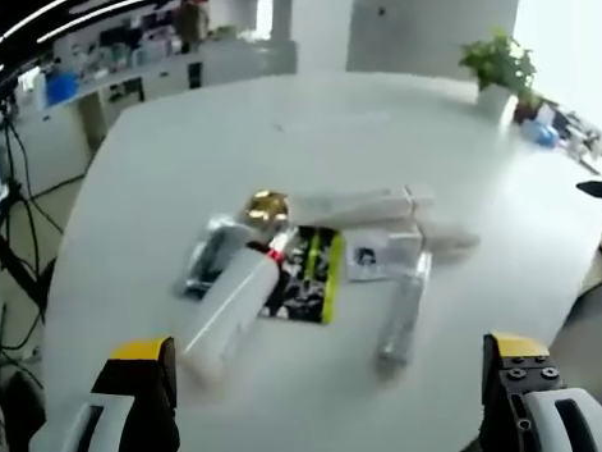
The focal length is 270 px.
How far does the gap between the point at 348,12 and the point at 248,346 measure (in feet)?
10.038

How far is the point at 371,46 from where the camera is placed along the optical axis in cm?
262.9

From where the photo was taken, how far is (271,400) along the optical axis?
0.581 feet

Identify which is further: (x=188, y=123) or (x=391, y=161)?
(x=188, y=123)

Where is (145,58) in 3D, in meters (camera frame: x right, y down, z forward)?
(-1.822, -1.883, 2.274)

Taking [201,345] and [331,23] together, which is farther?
[331,23]

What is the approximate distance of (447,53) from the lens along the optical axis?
79.49 inches

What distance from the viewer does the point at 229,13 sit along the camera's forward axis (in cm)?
410.5

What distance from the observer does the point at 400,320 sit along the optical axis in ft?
0.646

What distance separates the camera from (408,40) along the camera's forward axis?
2273 mm

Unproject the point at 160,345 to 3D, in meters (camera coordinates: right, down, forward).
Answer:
(-0.058, 0.048, 0.092)

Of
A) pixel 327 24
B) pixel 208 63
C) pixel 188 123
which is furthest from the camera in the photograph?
pixel 327 24

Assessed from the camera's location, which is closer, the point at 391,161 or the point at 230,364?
the point at 230,364

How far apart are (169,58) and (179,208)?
9.411 feet

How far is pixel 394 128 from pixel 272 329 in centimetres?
52.1

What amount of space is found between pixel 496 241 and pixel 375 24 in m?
3.215

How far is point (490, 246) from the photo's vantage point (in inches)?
11.46

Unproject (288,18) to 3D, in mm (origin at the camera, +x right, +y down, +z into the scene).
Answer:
(-162, -1996, 2062)

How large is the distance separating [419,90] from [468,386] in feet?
3.539

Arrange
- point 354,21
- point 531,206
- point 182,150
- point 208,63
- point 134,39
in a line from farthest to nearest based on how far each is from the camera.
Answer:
1. point 134,39
2. point 354,21
3. point 208,63
4. point 182,150
5. point 531,206

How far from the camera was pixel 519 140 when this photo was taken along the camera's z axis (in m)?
0.619

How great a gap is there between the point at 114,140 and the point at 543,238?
0.950 meters

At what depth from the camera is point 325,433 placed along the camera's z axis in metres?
0.156
